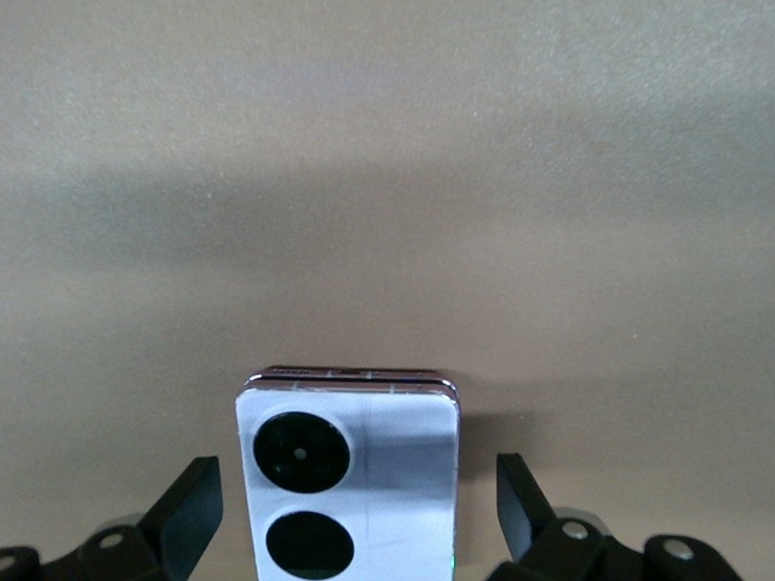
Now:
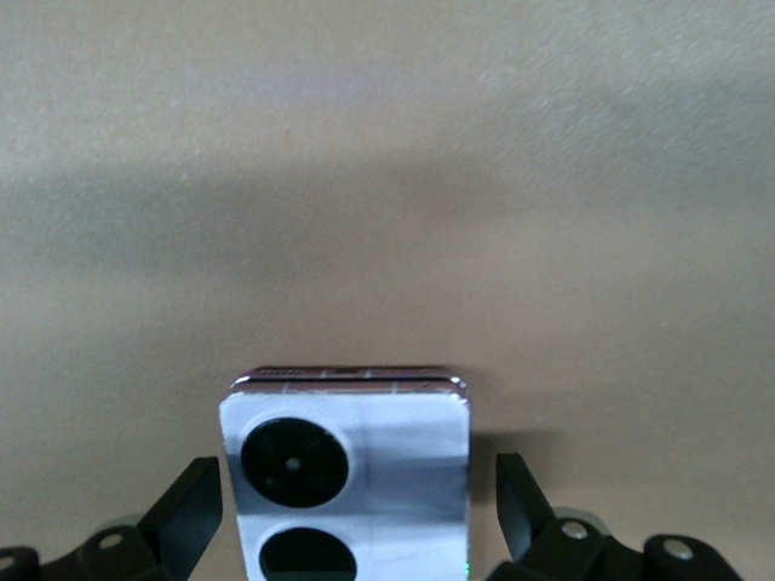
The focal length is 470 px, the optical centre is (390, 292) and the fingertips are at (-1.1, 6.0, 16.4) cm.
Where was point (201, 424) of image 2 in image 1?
[217, 416]
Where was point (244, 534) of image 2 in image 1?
[253, 516]
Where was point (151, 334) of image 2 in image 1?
[174, 334]
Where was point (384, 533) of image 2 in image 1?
[379, 518]
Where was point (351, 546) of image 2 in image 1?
[349, 529]
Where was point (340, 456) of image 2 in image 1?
[343, 448]
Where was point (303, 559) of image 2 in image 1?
[305, 540]
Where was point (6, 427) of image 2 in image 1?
[40, 415]
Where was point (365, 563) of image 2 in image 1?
[361, 545]
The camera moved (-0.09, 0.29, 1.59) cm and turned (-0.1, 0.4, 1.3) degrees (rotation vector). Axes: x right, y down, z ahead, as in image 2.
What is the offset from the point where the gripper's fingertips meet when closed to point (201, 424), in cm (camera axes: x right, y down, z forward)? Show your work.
Same point in image 1: (217, 416)
Lens distortion: small
Corrected for the turn = (217, 416) rotated by (0.1, -0.4, -1.3) degrees = (216, 419)
Shift in x = 216 - 201 = 15 px
Pixels from centre = 216 - 390 = -174 px
Depth = (focal length * move right - pixels from centre * move ahead) / shift = (470 * (-0.09) - (-174) * 1.59) / 15 = (-42.3 - (-276.66)) / 15 = 234.36 / 15 = 15.6 cm
Right of the camera = (x - centre x) * depth / focal length = (201 - 390) * 15.6 / 470 = -6.3 cm
Down from the camera = (y - centre y) * depth / focal length = (424 - 292) * 15.6 / 470 = 4.4 cm
Offset = (right, down, depth) - fingertips = (-6.3, 4.4, 15.6) - (-1.1, 6.0, 16.4) = (-5.2, -1.6, -0.8) cm
Would closing now pinch that exact spot? no
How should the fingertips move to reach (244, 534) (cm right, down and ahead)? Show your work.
Same point in image 1: (253, 516)
Lens distortion: small
Corrected for the turn = (253, 516) rotated by (0.1, -0.4, -1.3) degrees = (255, 519)
Shift in y = 519 - 534 = -15 px
Pixels from centre = 519 - 292 = 227 px
Depth = (focal length * move down - pixels from centre * move ahead) / shift = (470 * 0.29 - 227 * 1.59) / (-15) = (136.3 - 360.93) / (-15) = -224.63 / (-15) = 15.0 cm
Right of the camera = (x - centre x) * depth / focal length = (244 - 390) * 15.0 / 470 = -4.7 cm
Down from the camera = (y - centre y) * depth / focal length = (534 - 292) * 15.0 / 470 = 7.7 cm
Offset = (right, down, depth) - fingertips = (-4.7, 7.7, 15.0) - (-1.1, 6.0, 16.4) = (-3.6, 1.7, -1.4) cm
Would closing now pinch that exact spot? maybe
